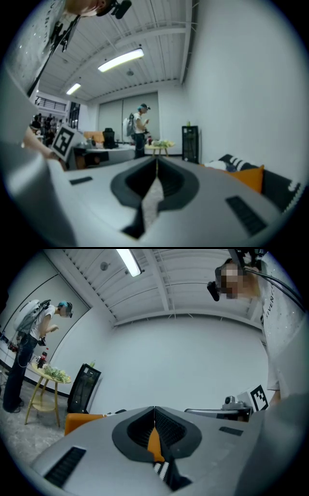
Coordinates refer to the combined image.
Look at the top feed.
Question: Is the surface at (219,90) nearer to the point the photo was taken from than the surface at (182,67)?
Answer: yes

Question: Is the surface at (201,83) nearer to the point the photo was taken from than the surface at (180,129)?
Answer: yes

Question: Is the surface at (106,126) nearer to the point the photo was taken from than the surface at (167,72)?
Answer: no

Question: Estimate the camera's range to the surface at (114,141). Give it in feet. Just the number.
Answer: 9.4

Question: How far do you reckon the surface at (219,90) is from the surface at (106,126)? Give it in feet. Just the number.
Answer: 14.6

